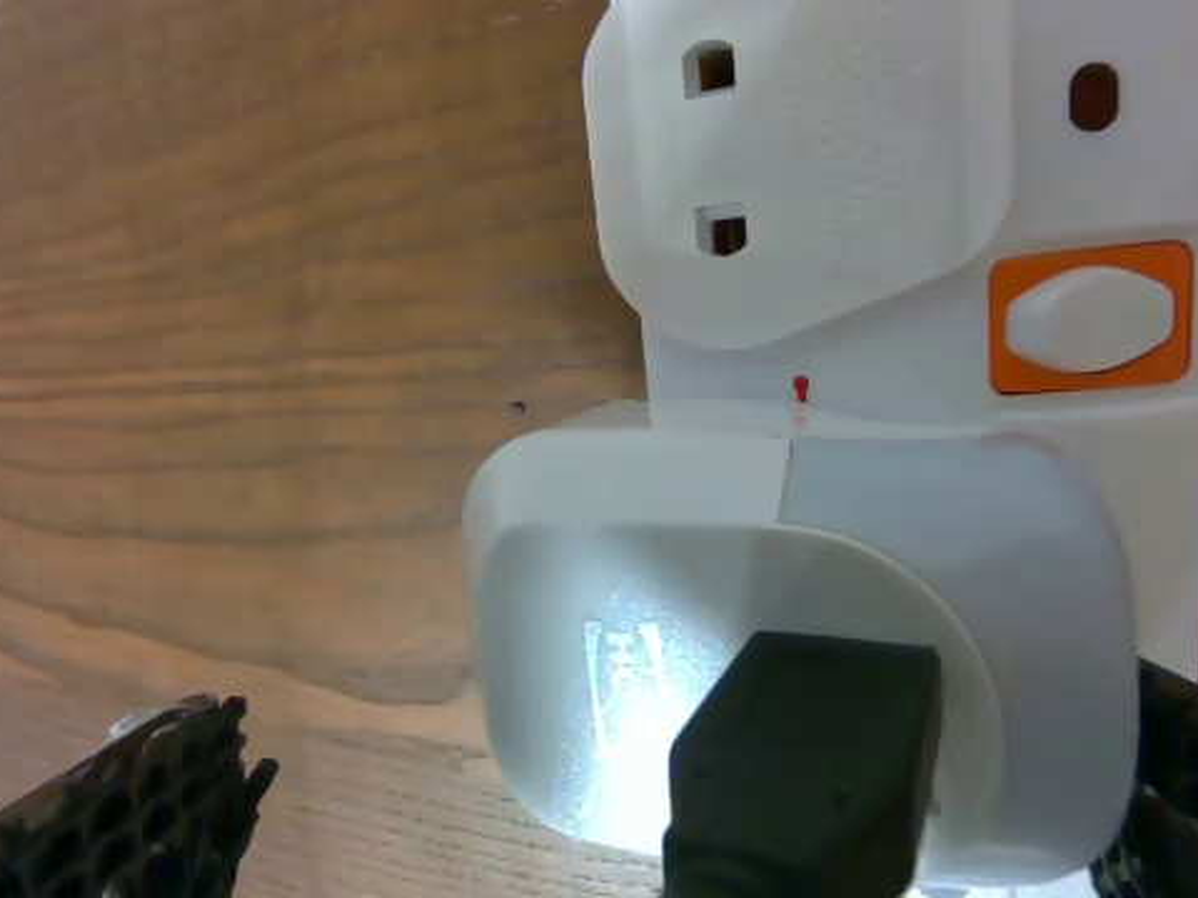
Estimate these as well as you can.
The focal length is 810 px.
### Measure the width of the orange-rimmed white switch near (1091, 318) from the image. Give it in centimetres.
2 cm

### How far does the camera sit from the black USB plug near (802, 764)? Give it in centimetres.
5 cm

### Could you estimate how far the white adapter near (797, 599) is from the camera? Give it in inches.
3 in

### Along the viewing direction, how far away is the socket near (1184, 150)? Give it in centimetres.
8 cm

